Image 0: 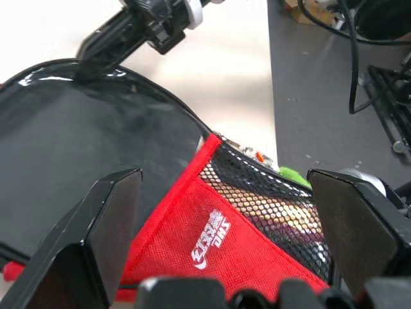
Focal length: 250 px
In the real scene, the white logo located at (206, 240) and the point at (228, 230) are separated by 0.017 meters, point to point.
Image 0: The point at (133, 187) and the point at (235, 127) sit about 0.195 meters from each other.
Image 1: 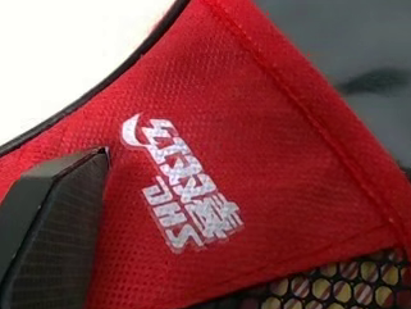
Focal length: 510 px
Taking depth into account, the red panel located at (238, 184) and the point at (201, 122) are 0.018 meters apart.
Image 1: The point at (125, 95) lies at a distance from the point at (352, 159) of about 0.054 meters.
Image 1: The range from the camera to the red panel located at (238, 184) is 0.099 meters.
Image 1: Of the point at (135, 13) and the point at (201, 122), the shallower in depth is the point at (201, 122).
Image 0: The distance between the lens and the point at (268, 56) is 0.393 meters.
